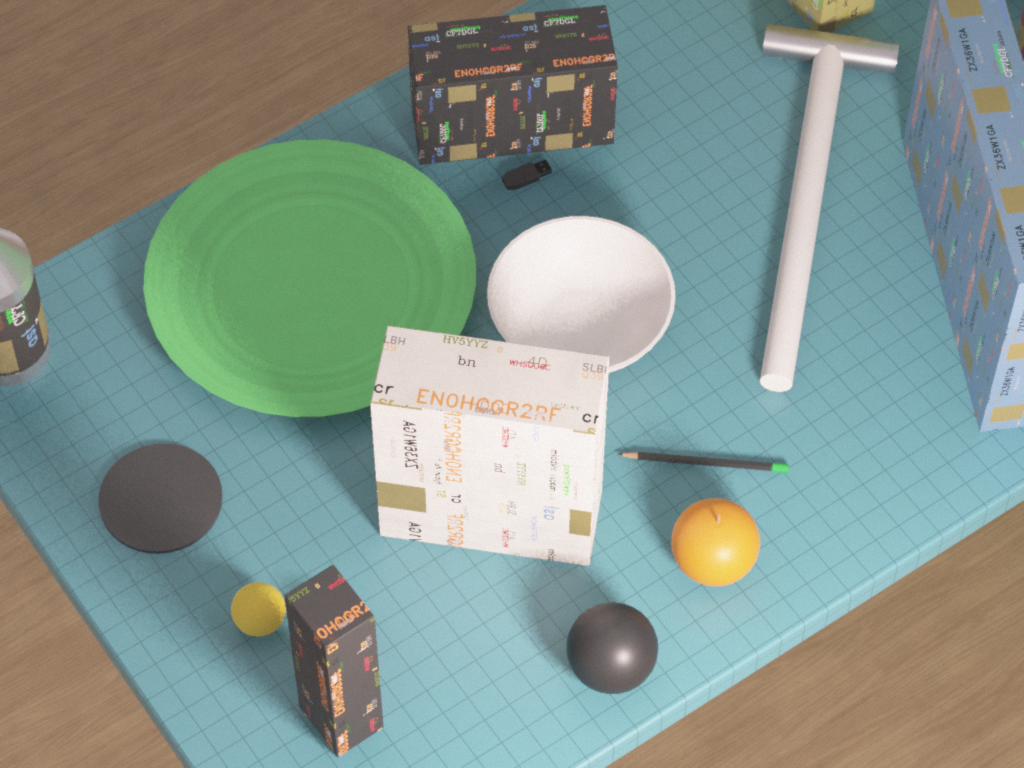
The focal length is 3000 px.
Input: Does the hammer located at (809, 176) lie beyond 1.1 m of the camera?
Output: yes
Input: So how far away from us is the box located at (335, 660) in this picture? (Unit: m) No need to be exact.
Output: 2.0
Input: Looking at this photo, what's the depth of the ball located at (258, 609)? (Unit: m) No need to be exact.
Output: 2.2
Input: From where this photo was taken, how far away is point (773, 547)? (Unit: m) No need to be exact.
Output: 2.3
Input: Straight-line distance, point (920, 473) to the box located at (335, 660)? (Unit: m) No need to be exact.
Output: 0.5
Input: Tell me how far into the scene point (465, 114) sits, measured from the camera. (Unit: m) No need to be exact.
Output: 2.4
